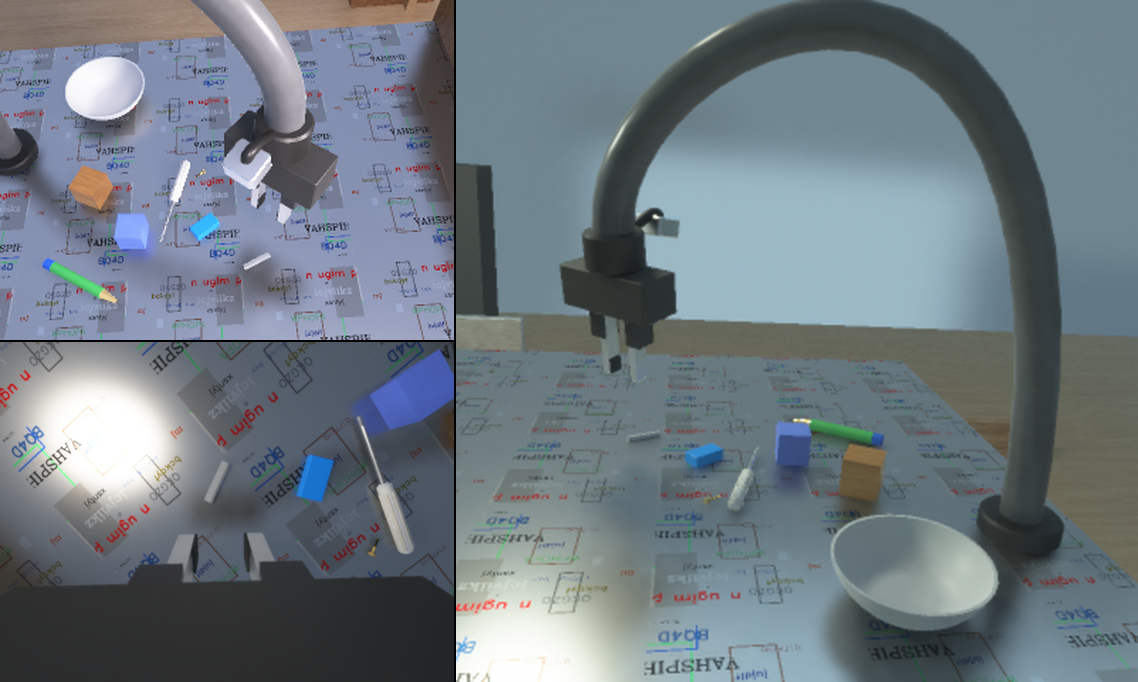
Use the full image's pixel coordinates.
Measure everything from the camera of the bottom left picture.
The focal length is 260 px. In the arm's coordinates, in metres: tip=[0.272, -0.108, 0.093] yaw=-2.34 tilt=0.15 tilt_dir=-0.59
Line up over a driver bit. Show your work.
Driver bit: pixel (217, 481)
Spot straight below the gripper: (222, 520)
Offset right in the picture ≈ -0.006 m
Offset up in the picture ≈ 0.040 m
Picture right, in the arm's axes = (cos(yaw), sin(yaw)) = (cos(-2.34), sin(-2.34)) = (-0.696, -0.718)
Picture up, in the arm's axes = (-sin(yaw), cos(yaw)) = (0.718, -0.696)
Move = offset right × picture right + offset up × picture up = -0.006 × (-0.696, -0.718) + 0.040 × (0.718, -0.696) = (0.033, -0.024) m
Target = tip + move = (0.272, -0.108) + (0.033, -0.024) = (0.305, -0.132) m
Distance to move = √(0.033² + (-0.024)²) = 0.041 m
Already lined up (within 0.02 m)? 0.041 ≥ 0.02, so no
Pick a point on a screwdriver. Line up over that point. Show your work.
Screwdriver: pixel (389, 500)
Spot straight below the gripper: (222, 520)
Offset right in the picture ≈ 0.167 m
Offset up in the picture ≈ 0.019 m
Picture right, in the arm's axes = (cos(yaw), sin(yaw)) = (cos(-2.34), sin(-2.34)) = (-0.696, -0.718)
Picture up, in the arm's axes = (-sin(yaw), cos(yaw)) = (0.718, -0.696)
Move = offset right × picture right + offset up × picture up = 0.167 × (-0.696, -0.718) + 0.019 × (0.718, -0.696) = (-0.103, -0.133) m
Target = tip + move = (0.272, -0.108) + (-0.103, -0.133) = (0.169, -0.241) m
Distance to move = √((-0.103)² + (-0.133)²) = 0.168 m
Already lined up (within 0.02 m)? 0.168 ≥ 0.02, so no
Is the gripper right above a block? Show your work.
Block: pixel (315, 478)
Spot straight below the gripper: (222, 520)
Offset right in the picture ≈ 0.092 m
Offset up in the picture ≈ 0.043 m
Picture right, in the arm's axes = (cos(yaw), sin(yaw)) = (cos(-2.34), sin(-2.34)) = (-0.696, -0.718)
Picture up, in the arm's axes = (-sin(yaw), cos(yaw)) = (0.718, -0.696)
Move = offset right × picture right + offset up × picture up = 0.092 × (-0.696, -0.718) + 0.043 × (0.718, -0.696) = (-0.033, -0.096) m
Target = tip + move = (0.272, -0.108) + (-0.033, -0.096) = (0.239, -0.204) m
Distance to move = √((-0.033)² + (-0.096)²) = 0.102 m
Lined up (within 0.02 m)? 0.102 ≥ 0.02, so no
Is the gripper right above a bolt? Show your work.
Bolt: pixel (374, 548)
Spot straight below the gripper: (222, 520)
Offset right in the picture ≈ 0.160 m
Offset up in the picture ≈ -0.033 m
Picture right, in the arm's axes = (cos(yaw), sin(yaw)) = (cos(-2.34), sin(-2.34)) = (-0.696, -0.718)
Picture up, in the arm's axes = (-sin(yaw), cos(yaw)) = (0.718, -0.696)
Move = offset right × picture right + offset up × picture up = 0.160 × (-0.696, -0.718) + (-0.033) × (0.718, -0.696) = (-0.135, -0.092) m
Target = tip + move = (0.272, -0.108) + (-0.135, -0.092) = (0.137, -0.200) m
Distance to move = √((-0.135)² + (-0.092)²) = 0.163 m
Lined up (within 0.02 m)? 0.163 ≥ 0.02, so no
